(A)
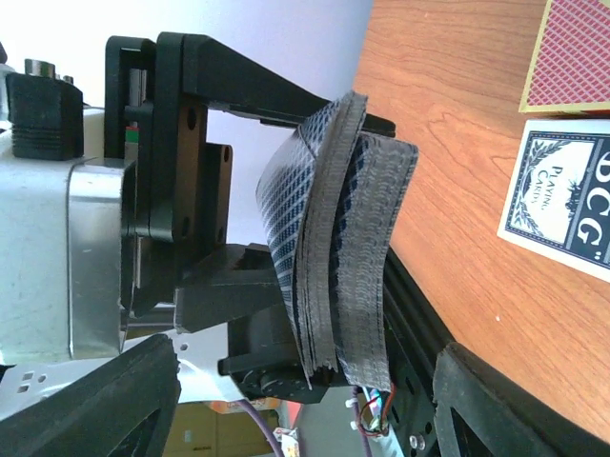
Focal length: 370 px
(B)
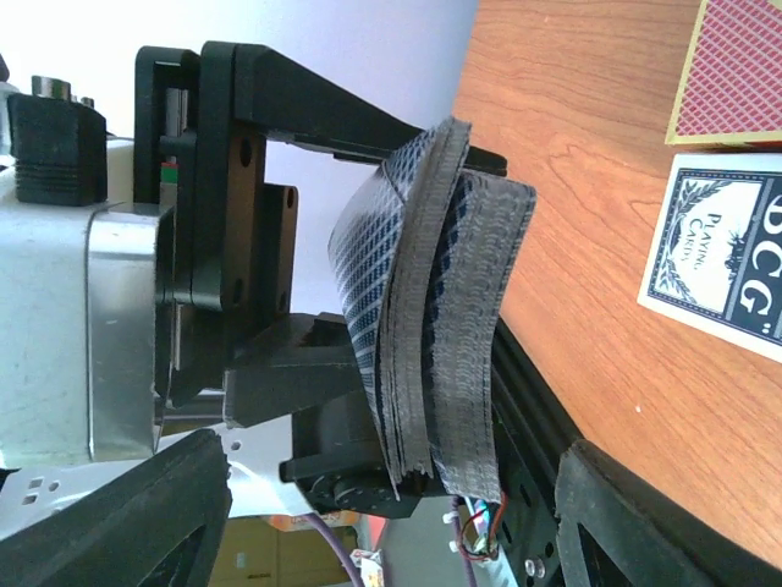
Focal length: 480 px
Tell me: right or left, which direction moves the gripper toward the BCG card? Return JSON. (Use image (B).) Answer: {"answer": "right"}
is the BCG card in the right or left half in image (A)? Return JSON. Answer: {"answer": "right"}
